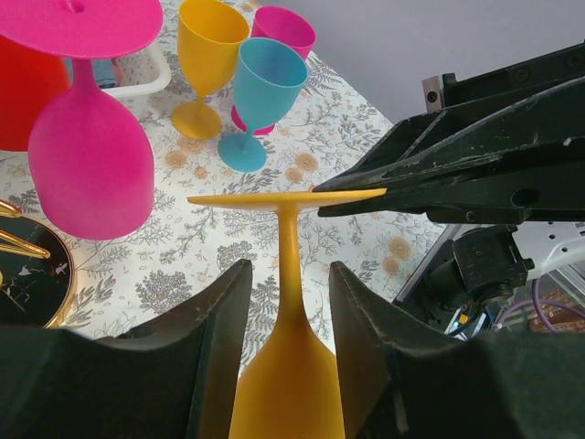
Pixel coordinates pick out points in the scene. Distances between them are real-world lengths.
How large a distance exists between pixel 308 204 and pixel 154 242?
34.5 centimetres

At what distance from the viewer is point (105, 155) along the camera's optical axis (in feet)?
0.714

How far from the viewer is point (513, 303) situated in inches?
22.21

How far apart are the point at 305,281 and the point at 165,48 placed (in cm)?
46.0

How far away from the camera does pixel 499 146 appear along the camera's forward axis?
133mm

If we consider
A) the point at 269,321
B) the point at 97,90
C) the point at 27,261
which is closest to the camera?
the point at 97,90

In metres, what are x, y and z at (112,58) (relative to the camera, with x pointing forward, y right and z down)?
(0.470, -0.243, -0.221)

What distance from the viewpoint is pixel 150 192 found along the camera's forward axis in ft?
0.900

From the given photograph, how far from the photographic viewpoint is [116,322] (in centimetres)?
37.4

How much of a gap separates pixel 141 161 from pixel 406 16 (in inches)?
24.08

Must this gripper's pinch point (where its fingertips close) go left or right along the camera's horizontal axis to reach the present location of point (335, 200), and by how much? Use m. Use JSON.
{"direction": "right", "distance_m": 0.019}

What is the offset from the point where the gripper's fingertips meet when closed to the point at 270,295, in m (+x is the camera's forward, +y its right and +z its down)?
(0.299, -0.027, 0.072)

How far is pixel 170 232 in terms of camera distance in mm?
443

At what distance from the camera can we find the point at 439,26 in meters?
0.622

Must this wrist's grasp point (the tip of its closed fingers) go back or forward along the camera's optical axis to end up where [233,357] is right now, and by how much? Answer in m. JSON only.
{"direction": "back", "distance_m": 0.039}

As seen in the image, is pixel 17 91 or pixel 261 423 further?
pixel 17 91

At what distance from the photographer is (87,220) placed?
247 mm

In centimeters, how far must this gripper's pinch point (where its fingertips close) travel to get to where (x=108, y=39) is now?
12.5

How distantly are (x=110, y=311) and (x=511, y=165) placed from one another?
38.7 cm

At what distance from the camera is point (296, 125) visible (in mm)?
617

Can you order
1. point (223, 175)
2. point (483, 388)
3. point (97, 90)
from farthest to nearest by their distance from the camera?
point (223, 175)
point (97, 90)
point (483, 388)

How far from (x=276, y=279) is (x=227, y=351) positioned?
365 millimetres

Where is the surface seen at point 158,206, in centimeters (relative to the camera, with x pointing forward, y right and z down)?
(45.5, -17.5, -2.3)

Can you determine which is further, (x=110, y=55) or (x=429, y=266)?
(x=429, y=266)

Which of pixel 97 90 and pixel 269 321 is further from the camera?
pixel 269 321

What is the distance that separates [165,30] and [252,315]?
0.523 meters

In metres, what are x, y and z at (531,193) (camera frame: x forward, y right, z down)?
(0.138, 0.093, -0.012)
